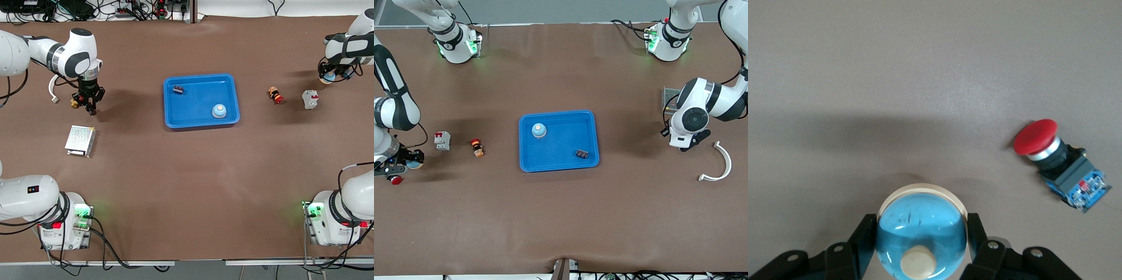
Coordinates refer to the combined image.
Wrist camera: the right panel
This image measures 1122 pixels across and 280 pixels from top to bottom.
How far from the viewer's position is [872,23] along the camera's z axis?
183 millimetres

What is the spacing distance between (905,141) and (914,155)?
0.049 ft

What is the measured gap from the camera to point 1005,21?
0.19 meters

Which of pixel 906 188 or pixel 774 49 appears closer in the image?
pixel 906 188

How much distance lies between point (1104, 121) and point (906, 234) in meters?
0.19

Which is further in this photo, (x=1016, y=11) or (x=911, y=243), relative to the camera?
(x=1016, y=11)

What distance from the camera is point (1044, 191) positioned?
0.20 m

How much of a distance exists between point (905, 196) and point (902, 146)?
6.1cm

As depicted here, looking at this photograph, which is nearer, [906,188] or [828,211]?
[906,188]

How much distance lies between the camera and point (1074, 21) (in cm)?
18.8

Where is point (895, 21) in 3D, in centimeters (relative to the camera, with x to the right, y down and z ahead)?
(-3.3, -9.8, 18.3)

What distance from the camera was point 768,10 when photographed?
0.18m

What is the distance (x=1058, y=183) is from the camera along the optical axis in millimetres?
174

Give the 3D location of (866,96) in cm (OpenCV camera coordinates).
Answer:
(-5.8, -3.8, 18.9)

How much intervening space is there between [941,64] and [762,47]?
14.6 centimetres

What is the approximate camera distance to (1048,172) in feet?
0.60

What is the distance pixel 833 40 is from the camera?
0.18 metres
